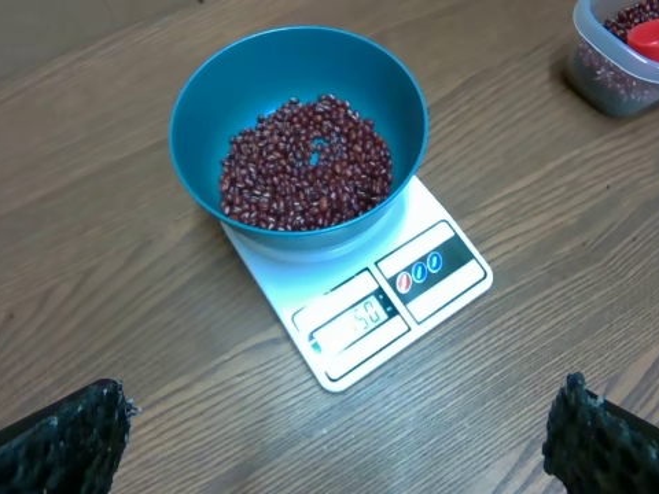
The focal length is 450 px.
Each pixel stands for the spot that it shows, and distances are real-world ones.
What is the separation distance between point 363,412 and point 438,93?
301mm

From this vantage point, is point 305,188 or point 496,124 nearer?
point 305,188

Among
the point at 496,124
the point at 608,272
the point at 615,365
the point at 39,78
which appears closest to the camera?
the point at 615,365

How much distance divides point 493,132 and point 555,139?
0.056 metres

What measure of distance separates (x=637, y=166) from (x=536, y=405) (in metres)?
0.237

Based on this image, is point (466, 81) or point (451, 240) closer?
point (451, 240)

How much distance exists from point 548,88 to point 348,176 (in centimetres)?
24.3

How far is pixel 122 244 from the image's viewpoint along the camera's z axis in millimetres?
375

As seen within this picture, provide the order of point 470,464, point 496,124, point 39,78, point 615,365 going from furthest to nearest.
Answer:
point 39,78 > point 496,124 > point 615,365 > point 470,464

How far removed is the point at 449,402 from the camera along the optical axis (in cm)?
31.1

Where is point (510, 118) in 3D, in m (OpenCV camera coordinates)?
(0.170, -0.121, 0.412)

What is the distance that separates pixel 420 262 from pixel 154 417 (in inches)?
8.70

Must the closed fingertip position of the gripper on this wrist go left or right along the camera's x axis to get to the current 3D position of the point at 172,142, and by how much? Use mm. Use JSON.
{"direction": "left", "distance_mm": 101}

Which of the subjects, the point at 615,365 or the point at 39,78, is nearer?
the point at 615,365

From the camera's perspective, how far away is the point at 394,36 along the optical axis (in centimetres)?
46.3

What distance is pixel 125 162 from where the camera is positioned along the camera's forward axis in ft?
1.346

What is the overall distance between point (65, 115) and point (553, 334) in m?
0.477

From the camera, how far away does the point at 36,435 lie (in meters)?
0.071

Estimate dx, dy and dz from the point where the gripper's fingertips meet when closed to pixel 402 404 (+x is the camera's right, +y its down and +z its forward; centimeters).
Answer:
(5.0, 7.7, 21.7)

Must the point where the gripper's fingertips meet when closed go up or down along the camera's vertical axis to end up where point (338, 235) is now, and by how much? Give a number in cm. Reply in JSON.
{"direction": "up", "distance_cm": 4.1}

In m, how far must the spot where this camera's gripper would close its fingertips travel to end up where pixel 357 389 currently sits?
0.233

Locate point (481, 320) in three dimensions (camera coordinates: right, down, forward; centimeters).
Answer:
(11.5, 5.6, 33.4)

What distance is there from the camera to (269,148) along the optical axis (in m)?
0.344

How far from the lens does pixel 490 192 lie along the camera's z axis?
0.380 m

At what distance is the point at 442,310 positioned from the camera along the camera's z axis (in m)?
0.323

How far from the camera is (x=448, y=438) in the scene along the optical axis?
0.301 meters

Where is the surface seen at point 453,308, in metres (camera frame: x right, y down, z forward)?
(0.091, 0.045, 0.325)
